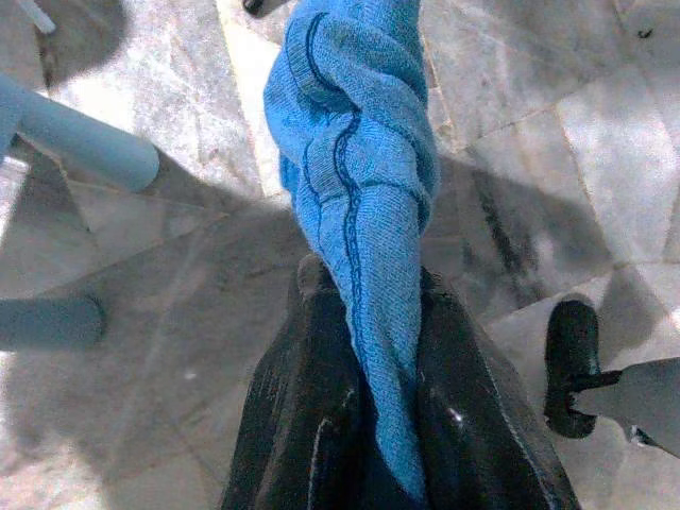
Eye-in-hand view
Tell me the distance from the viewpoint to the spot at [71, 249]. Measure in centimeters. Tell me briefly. 68.2 cm, roughly.
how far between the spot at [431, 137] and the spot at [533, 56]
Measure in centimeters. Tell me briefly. Roughly 70.2 cm.
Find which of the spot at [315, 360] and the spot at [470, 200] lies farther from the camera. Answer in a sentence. The spot at [470, 200] is the farther one.
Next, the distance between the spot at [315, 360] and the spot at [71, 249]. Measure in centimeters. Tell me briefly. roughly 75.5 cm
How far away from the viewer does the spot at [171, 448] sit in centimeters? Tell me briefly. Roughly 65.6 cm from the viewpoint.
